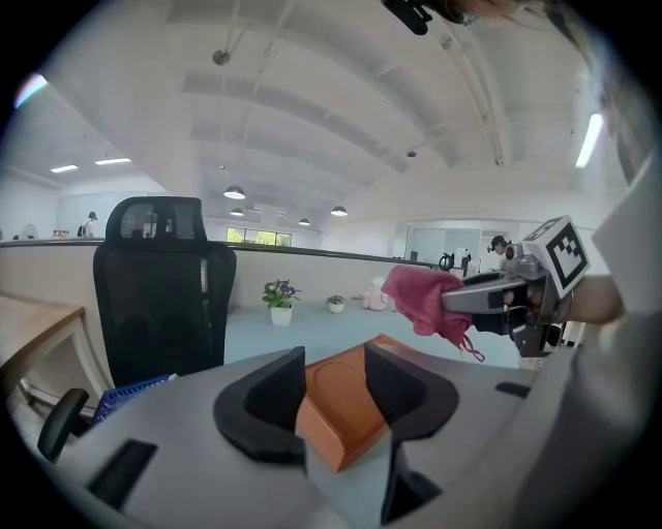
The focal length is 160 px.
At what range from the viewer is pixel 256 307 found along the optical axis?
59.0 cm

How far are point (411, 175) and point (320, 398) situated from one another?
4.86m

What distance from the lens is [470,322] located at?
153 millimetres

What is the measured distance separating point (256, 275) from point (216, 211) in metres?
5.71

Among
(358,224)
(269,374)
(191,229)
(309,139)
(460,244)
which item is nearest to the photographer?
(269,374)

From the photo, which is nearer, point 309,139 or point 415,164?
point 309,139

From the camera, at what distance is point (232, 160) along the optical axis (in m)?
3.18

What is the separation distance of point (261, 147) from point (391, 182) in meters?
3.59

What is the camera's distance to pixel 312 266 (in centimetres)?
73.2

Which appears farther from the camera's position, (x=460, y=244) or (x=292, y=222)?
(x=292, y=222)

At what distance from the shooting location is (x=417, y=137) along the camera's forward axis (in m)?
2.47

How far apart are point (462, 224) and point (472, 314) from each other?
509.0cm

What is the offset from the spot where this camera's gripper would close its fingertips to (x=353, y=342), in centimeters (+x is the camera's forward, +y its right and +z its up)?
(33.3, 5.5, -17.7)

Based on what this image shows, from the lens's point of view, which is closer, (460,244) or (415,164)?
(415,164)

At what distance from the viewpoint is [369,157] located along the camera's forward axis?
343.4 centimetres

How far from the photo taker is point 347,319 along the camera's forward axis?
23.55 inches

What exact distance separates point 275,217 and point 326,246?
2224 mm

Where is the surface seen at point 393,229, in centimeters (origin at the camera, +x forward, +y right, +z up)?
(457.9, 189.4, 113.8)

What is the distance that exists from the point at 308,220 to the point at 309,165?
2.36 metres

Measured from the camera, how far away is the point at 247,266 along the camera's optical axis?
573 millimetres

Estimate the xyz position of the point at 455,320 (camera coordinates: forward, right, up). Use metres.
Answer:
(0.160, 0.154, -0.068)

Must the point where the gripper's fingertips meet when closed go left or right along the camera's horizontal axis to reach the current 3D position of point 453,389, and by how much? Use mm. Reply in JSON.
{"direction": "right", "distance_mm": 36}

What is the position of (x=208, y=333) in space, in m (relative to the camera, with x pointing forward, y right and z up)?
(0.388, -0.384, -0.207)

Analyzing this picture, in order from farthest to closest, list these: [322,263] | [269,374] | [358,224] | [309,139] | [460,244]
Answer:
[358,224], [460,244], [309,139], [322,263], [269,374]

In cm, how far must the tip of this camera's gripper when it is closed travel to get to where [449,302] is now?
14.2

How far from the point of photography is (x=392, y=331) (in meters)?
0.53

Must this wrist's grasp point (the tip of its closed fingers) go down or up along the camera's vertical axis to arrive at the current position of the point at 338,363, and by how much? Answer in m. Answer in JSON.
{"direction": "down", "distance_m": 0.118}
